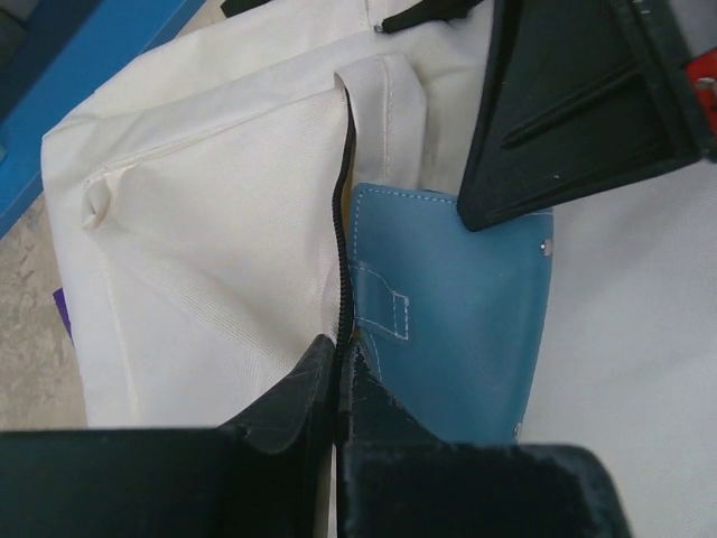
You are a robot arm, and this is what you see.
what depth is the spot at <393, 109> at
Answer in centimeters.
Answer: about 19.3 centimeters
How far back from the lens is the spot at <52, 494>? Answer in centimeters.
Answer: about 3.0 centimeters
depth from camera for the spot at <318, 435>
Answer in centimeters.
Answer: about 7.8 centimeters
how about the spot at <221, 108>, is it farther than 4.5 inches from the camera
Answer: yes
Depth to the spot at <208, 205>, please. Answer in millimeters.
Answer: about 199 millimeters
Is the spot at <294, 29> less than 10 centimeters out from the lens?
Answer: no
